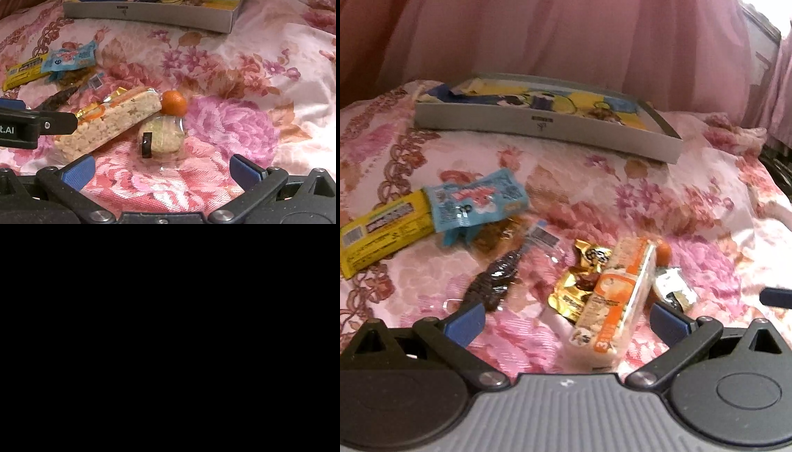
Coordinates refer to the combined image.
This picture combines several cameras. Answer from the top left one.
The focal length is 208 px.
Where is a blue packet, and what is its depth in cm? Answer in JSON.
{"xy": [72, 60], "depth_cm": 29.3}
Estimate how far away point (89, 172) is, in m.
0.114
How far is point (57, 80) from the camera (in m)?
0.294
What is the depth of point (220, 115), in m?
0.253
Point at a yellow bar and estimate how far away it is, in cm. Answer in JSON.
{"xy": [24, 74], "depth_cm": 30.1}
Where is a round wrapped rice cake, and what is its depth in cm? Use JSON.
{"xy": [163, 137], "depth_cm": 20.8}
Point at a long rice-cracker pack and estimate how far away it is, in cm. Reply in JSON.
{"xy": [109, 119], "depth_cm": 20.7}
